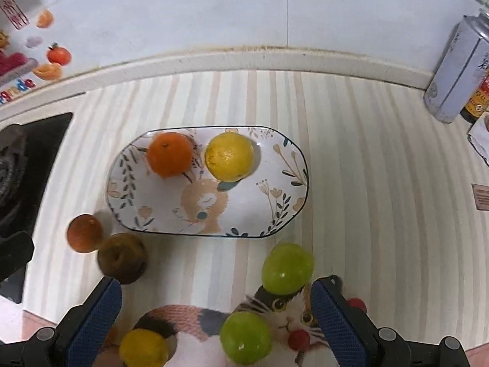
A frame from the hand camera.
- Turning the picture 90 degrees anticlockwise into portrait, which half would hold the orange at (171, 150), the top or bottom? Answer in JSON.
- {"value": "bottom"}
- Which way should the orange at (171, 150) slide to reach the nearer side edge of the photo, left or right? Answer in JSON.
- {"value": "left"}
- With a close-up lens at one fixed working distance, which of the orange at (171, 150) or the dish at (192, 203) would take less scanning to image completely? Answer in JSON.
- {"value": "the orange"}
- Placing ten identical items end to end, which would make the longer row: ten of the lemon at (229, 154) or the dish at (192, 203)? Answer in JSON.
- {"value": "the dish"}
